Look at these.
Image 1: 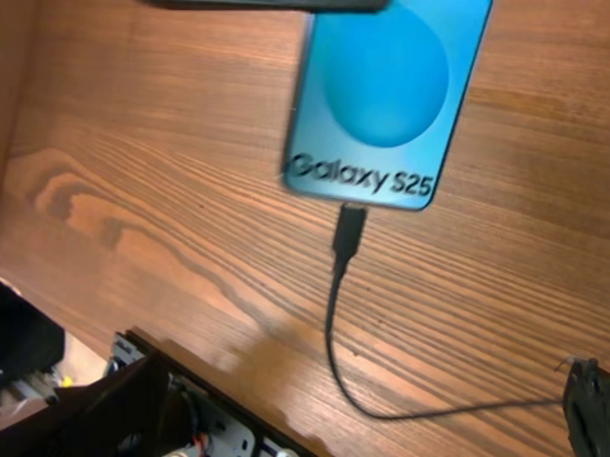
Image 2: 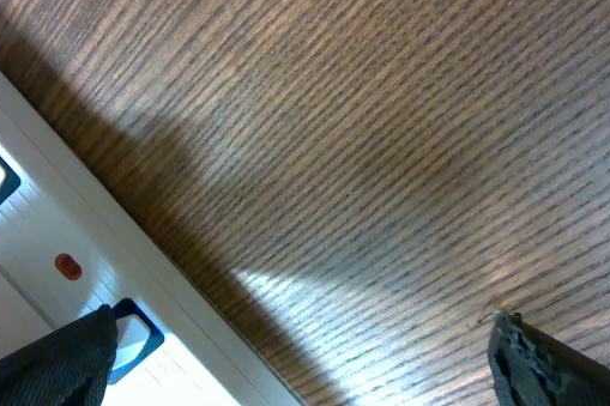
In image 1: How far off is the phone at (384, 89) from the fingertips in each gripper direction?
right 6 mm / up 53 mm / forward 98 mm
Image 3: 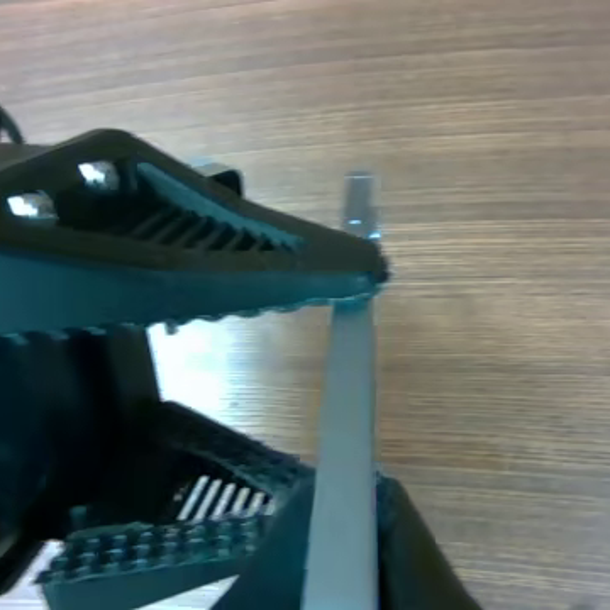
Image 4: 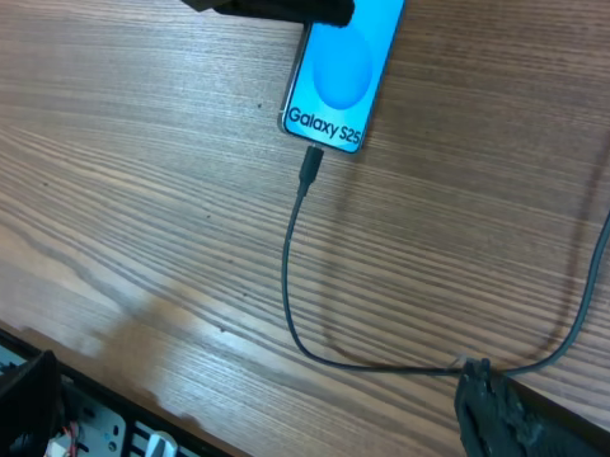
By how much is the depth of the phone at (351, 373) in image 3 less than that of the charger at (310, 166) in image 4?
220 mm
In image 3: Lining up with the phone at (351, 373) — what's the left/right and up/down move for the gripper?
right 1 mm / up 20 mm
